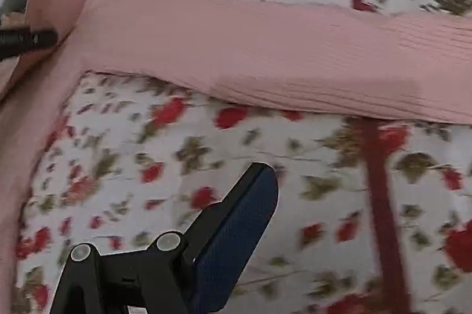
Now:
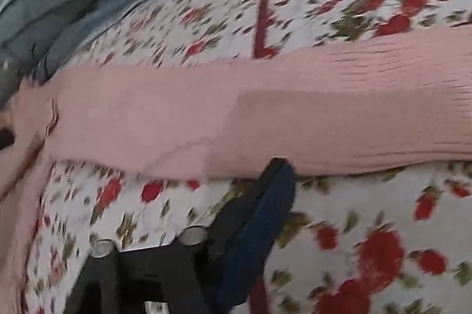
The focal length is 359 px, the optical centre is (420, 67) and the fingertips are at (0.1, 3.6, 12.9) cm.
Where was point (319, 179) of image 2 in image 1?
[441, 126]
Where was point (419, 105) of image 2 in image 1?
out of view
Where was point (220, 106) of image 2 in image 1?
[329, 47]
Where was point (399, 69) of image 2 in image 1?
out of view
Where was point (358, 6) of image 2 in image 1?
out of view
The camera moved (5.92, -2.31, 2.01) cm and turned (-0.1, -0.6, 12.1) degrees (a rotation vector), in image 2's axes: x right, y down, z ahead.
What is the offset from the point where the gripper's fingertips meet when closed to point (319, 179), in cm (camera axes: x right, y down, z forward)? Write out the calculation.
Match in image 1: (441, 126)
Lens distortion: large, but it mostly cancels out here
Corrected for the turn = (441, 126) rotated by (0.1, 0.6, -12.1) degrees = (457, 119)
Disparity in x = 457 - 319 = 138 px
Pixels from centre = 457 - 420 = 37 px
Depth = (focal length * move right - pixels from centre * move ahead) / disparity = (359 * 5.92 - 37 * 2.01) / 138 = (2125.28 - 74.37) / 138 = 2050.91 / 138 = 14.9 cm
Right of the camera ~ -4.5 cm
Down from the camera ~ 4.9 cm
From the fingertips = (right, down, depth) - fingertips = (-4.5, 4.9, 14.9) - (0.1, 3.6, 12.9) = (-4.6, 1.3, 2.0) cm
Between the fingers? no
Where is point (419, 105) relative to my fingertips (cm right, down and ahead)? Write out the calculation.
Match in image 1: out of view, so can't triangulate
Depth ~ 15.2 cm
Right of the camera = (x - centre x) * depth / focal length = (419 - 420) * 15.2 / 359 = 0.0 cm
Down from the camera = (y - centre y) * depth / focal length = (105 - 67) * 15.2 / 359 = 1.6 cm
From the fingertips = (right, down, depth) - fingertips = (0.0, 1.6, 15.2) - (0.1, 3.6, 12.9) = (-0.1, -2.0, 2.3) cm
Between the fingers? no
